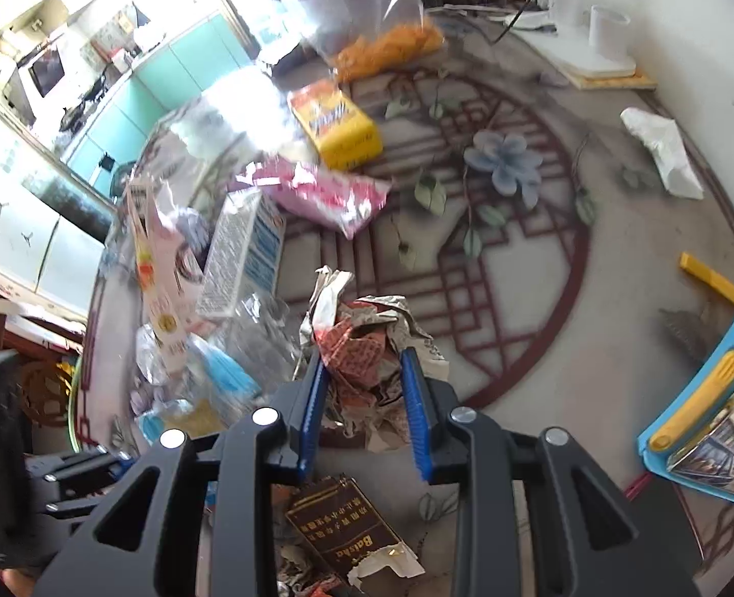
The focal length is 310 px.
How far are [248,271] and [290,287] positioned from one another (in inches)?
1.82

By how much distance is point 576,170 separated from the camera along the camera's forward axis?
217mm

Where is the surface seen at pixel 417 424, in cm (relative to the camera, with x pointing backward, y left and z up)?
(-8.1, -1.4, -3.5)

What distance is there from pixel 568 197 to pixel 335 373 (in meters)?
0.233

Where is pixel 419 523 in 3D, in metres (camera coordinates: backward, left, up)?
(-0.167, -0.035, -0.150)

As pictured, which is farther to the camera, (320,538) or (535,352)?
(535,352)

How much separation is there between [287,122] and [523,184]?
294 millimetres

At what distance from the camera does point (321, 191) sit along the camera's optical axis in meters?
0.245

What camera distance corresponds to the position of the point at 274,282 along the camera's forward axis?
9.98 inches

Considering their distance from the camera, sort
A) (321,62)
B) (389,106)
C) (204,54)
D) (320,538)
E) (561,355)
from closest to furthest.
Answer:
(320,538)
(561,355)
(389,106)
(321,62)
(204,54)

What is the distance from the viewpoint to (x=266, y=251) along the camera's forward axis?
241 millimetres

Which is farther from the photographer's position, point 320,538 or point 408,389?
point 320,538

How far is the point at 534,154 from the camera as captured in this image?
0.766 ft

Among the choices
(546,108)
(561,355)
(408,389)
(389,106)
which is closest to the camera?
(408,389)

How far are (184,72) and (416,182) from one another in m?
2.771

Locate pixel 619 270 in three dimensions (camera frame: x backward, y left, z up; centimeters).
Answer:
(-18.1, -19.2, 1.7)

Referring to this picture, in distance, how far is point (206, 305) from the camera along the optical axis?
20.7cm

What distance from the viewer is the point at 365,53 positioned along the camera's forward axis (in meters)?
0.313

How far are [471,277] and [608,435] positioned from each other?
15.6cm

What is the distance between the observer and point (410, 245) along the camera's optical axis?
9.38 inches

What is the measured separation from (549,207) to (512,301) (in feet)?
0.290

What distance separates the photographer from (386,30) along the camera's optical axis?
296 mm

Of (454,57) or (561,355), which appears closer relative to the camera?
(561,355)
